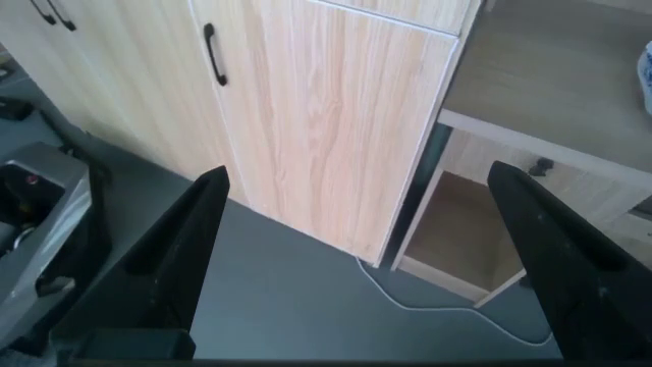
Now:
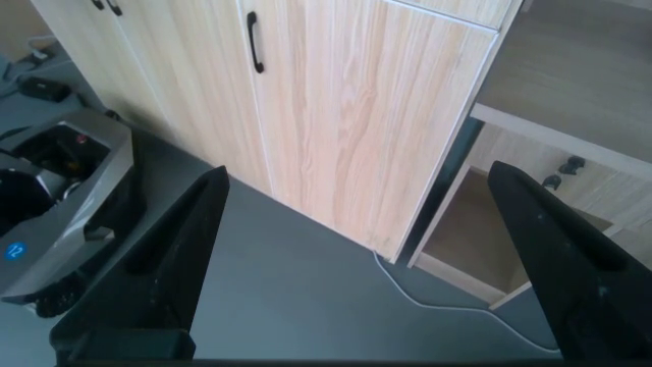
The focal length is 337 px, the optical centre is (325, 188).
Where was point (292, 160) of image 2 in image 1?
[266, 171]
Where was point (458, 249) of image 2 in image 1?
[440, 250]
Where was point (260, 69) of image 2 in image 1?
[223, 82]
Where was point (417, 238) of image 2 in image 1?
[397, 242]
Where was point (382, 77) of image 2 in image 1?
[347, 87]
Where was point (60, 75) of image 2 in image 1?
[21, 93]
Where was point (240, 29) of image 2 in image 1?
[198, 41]
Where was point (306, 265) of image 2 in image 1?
[288, 275]
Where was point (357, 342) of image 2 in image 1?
[343, 350]
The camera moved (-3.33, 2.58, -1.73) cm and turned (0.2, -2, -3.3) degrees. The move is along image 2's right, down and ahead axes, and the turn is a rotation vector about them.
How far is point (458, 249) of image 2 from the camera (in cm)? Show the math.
Match in image 1: (440, 250)
Lens distortion: small
Corrected for the turn = (440, 250) rotated by (-0.2, 2, 3.3) degrees = (450, 259)
Shift in y = 259 − 249 = 10 px
Pixels from centre = 259 − 188 = 71 px
Depth = (focal length × move down − pixels from centre × move ahead) / shift = (337 × 2.58 − 71 × (-1.73)) / 10 = (869.46 − (-122.83)) / 10 = 992.29 / 10 = 99.2 cm
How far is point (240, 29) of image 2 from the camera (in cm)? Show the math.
Match in image 1: (198, 41)
Lens distortion: small
Corrected for the turn = (198, 41) rotated by (-0.2, 2, 3.3) degrees = (220, 38)
Shift in x = 220 − 240 = -20 px
Pixels from centre = 220 − 325 = -105 px
Depth = (focal length × move right − pixels from centre × move ahead) / shift = (337 × (-3.33) − (-105) × (-1.73)) / (-20) = (-1122.21 − 181.65) / (-20) = -1303.86 / (-20) = 65.2 cm
